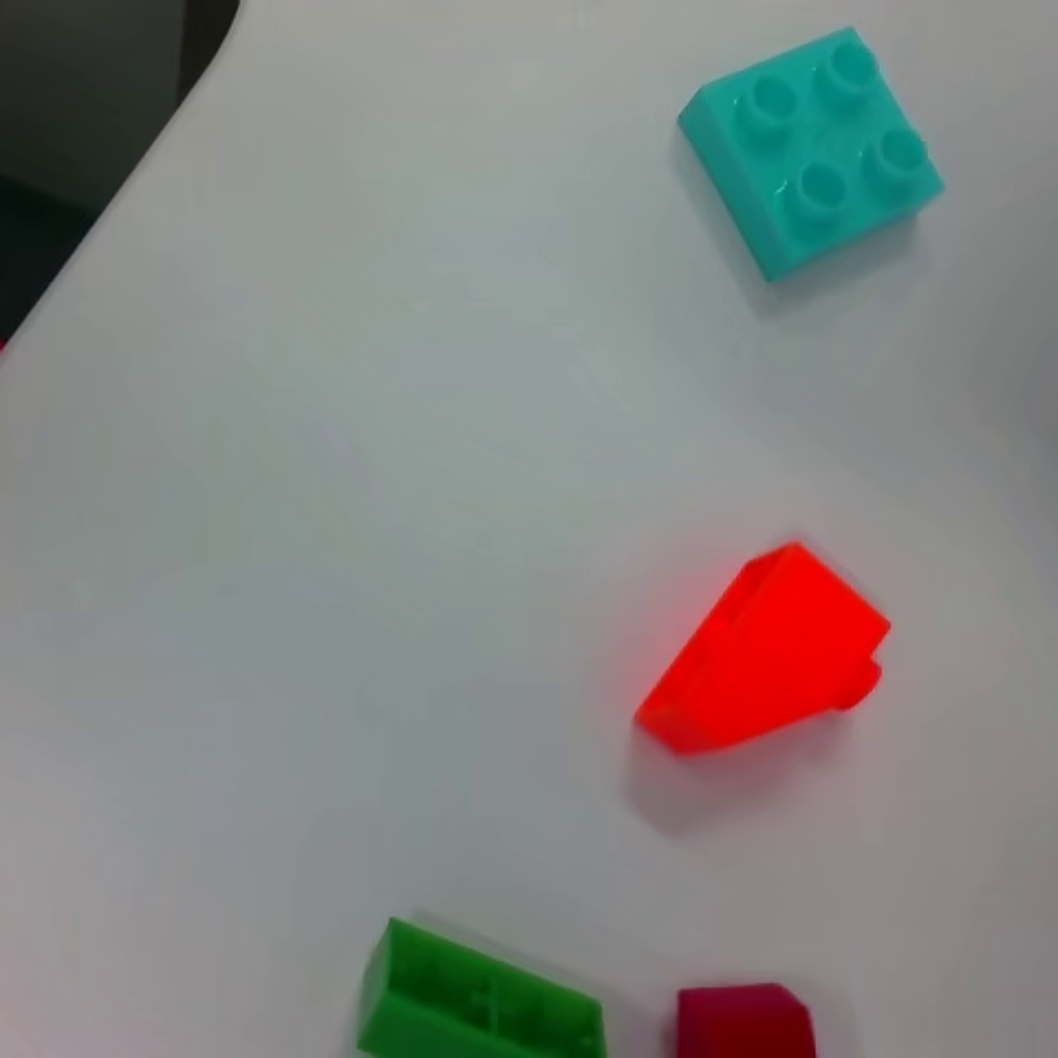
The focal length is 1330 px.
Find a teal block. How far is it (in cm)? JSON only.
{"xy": [803, 137], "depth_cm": 21.2}
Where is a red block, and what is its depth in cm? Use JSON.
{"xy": [776, 655], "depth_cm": 18.8}
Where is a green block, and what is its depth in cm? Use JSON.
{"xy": [439, 1001], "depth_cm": 17.0}
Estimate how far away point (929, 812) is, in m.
0.20
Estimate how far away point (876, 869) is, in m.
0.20
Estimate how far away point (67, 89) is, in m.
0.78
